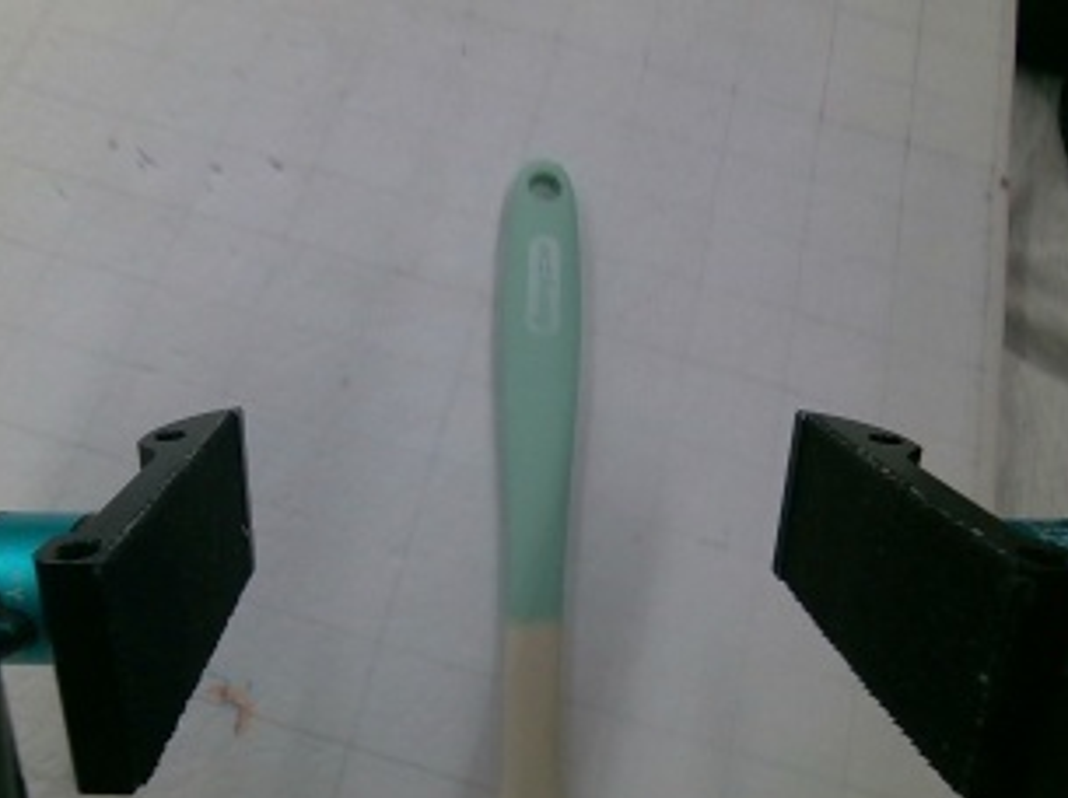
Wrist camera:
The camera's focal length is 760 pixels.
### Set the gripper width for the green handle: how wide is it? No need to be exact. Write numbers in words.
Seventeen millimetres

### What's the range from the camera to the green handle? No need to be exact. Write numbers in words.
One hundred sixty-eight millimetres

